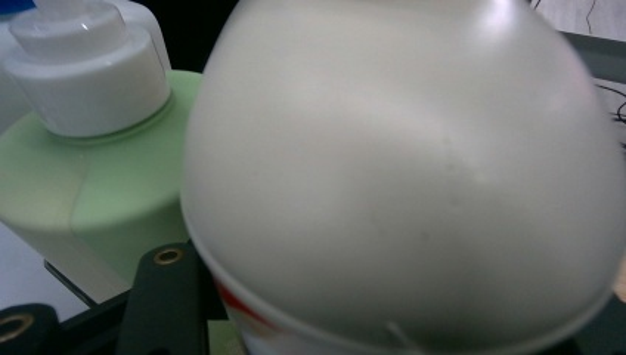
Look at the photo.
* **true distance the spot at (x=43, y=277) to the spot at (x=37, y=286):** 0.8 centimeters.
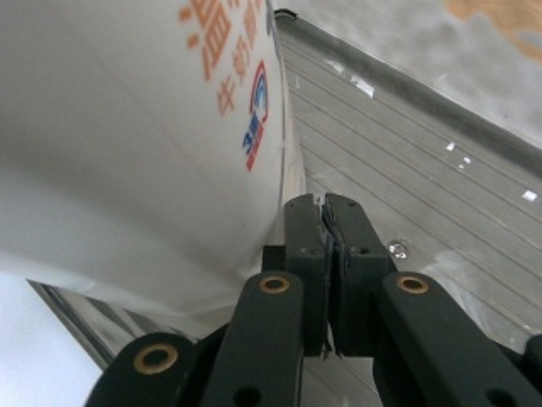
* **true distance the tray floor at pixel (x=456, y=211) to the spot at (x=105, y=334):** 15.1 centimeters.
